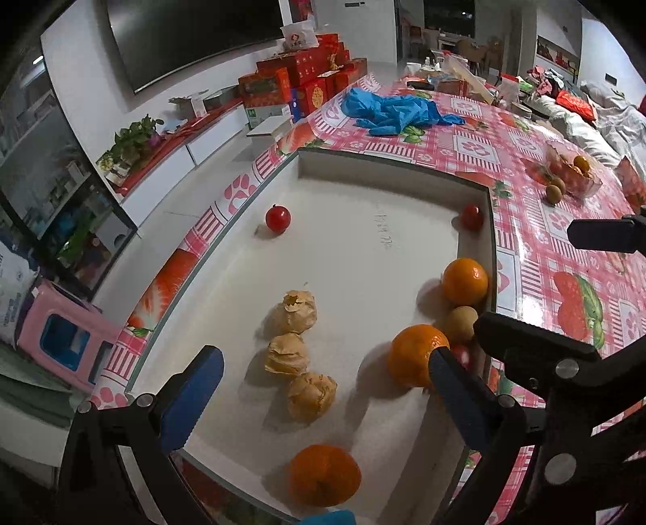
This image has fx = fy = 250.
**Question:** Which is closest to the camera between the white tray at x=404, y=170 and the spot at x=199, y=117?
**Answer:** The white tray at x=404, y=170 is closer.

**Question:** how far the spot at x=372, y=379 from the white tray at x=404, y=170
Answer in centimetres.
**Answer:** My estimate is 19.5 centimetres.

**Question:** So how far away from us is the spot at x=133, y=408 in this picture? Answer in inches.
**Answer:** It's roughly 2.2 inches from the lens.

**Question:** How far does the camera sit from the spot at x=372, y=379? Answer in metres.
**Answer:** I'd estimate 0.148 metres.

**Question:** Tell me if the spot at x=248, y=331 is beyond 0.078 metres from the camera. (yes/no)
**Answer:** Yes.

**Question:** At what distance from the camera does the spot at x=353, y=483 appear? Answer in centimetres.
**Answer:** Roughly 9.2 centimetres.

